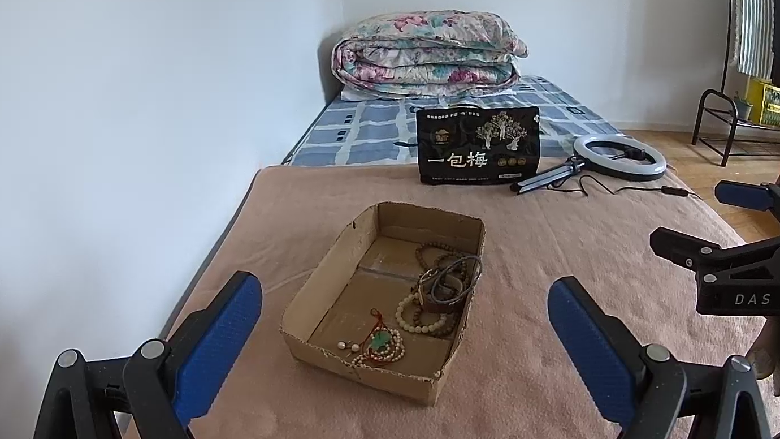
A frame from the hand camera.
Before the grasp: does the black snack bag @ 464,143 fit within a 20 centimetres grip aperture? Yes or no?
Yes.
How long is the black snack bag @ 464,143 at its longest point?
The span of the black snack bag @ 464,143 along its longest direction is 23.6 centimetres.
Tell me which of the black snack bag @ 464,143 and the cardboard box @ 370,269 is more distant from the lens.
Of the black snack bag @ 464,143 and the cardboard box @ 370,269, the one sitting further away is the black snack bag.
